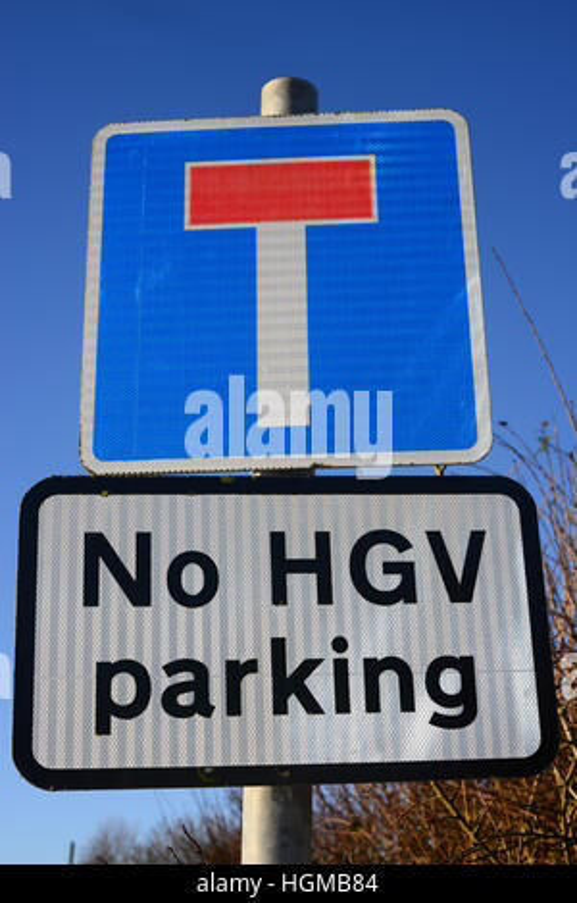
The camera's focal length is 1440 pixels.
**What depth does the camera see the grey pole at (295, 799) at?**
The grey pole at (295, 799) sits about 156.0 centimeters away.

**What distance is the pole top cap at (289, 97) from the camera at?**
Roughly 183.8 centimeters.

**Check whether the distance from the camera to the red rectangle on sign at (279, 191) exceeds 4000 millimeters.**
No

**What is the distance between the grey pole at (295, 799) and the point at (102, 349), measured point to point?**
Somewhere around 57.6 centimeters.

